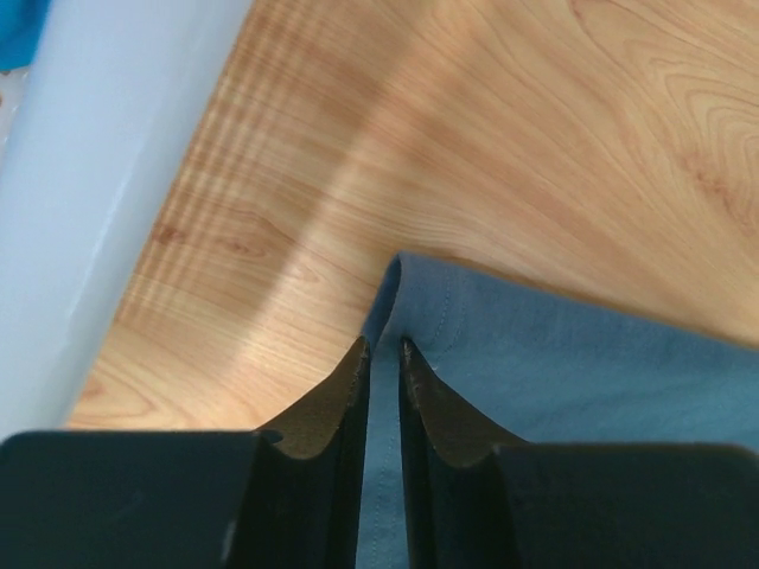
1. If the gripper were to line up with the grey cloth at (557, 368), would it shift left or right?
right
